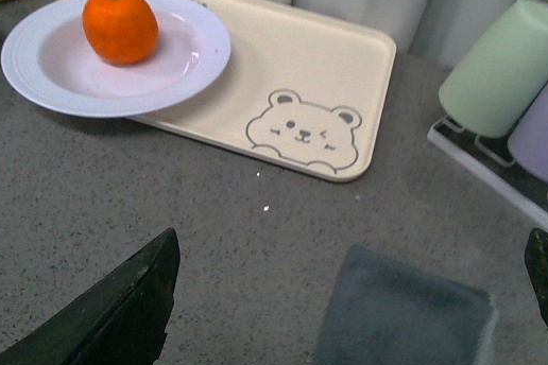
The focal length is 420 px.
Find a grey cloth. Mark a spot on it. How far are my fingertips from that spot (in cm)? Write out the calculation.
Where the fingertips would meet: at (341, 239), depth ~ 10.0 cm
Grey cloth: at (406, 330), depth ~ 30.0 cm
Forward = object depth - fingertip depth = 30.0 - 10.0 = 20.0 cm
Right of the fingertips ~ 6.2 cm
Down from the fingertips ~ 11.0 cm
Total distance = sqrt(forward**2 + right**2 + down**2) = sqrt(20.0**2 + 6.2**2 + 11.0**2) = 23.7 cm
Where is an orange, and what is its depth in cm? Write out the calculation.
Location: (118, 18)
Edges: (83, 25), (157, 25)
Size in the image = 157 - 83 = 74 px
True size ~ 7.2 cm
Distance = focal length * true size / size in the image = 420 * 7.2 / 74 = 40.9 cm
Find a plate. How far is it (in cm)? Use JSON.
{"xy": [51, 65], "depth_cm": 43.1}
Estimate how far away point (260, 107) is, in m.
0.451
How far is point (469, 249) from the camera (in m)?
0.367
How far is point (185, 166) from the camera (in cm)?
38.7
